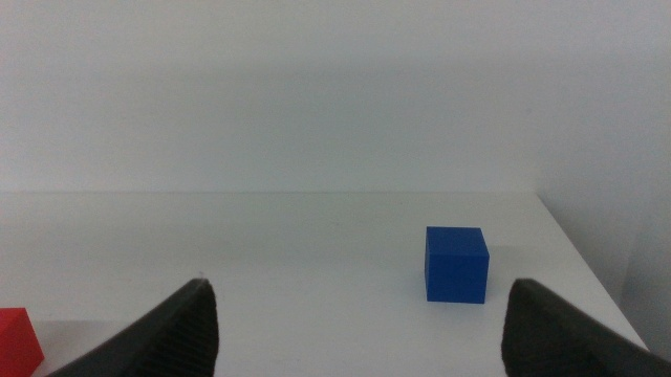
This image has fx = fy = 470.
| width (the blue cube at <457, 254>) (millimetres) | 53 |
